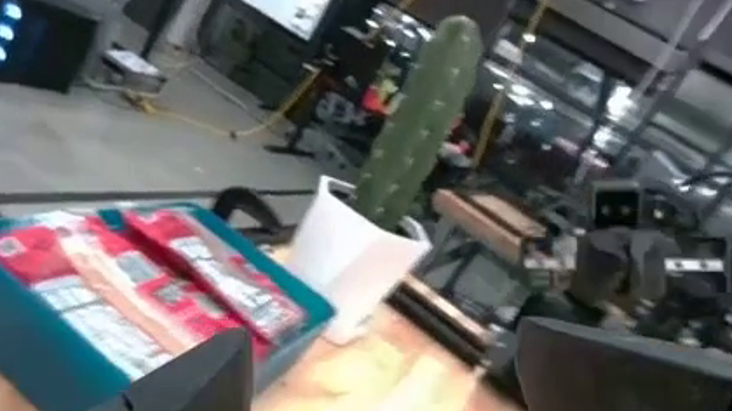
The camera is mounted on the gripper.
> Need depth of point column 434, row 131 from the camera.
60.6 centimetres
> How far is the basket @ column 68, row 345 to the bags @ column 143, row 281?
8.9 centimetres
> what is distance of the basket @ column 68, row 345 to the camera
31.8 centimetres
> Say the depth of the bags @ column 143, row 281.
40.2 centimetres
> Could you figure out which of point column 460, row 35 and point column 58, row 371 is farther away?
Point column 460, row 35
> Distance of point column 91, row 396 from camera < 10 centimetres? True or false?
False
